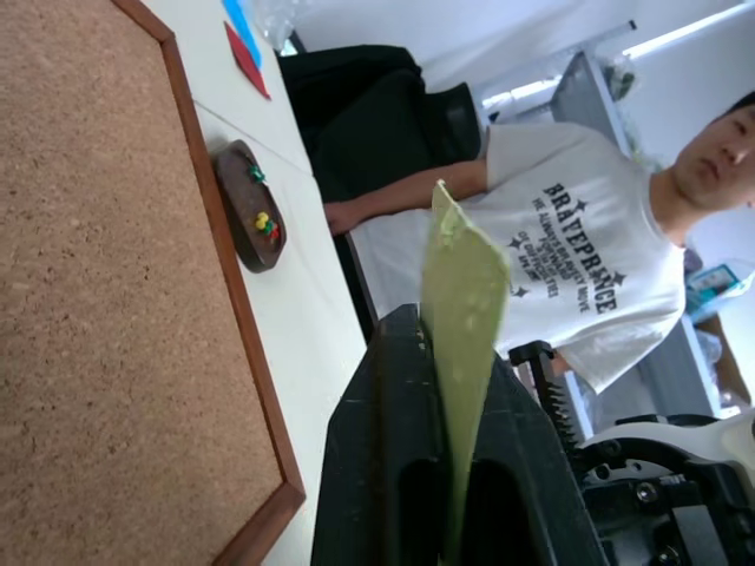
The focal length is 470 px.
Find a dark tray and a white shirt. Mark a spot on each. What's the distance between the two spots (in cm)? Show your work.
Dark tray: pixel (248, 197), depth ≈ 33.4 cm
White shirt: pixel (596, 268), depth ≈ 85.6 cm
Offset across the image ≈ 50.5 cm
Depth offset = 85.6 - 33.4 = 52.2 cm
Total distance = sqrt(offset across the image^2 + depth offset^2) = sqrt(50.5^2 + 52.2^2) = 72.6 cm
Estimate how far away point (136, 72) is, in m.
0.24
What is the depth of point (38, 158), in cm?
15.6
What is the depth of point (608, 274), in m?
0.86
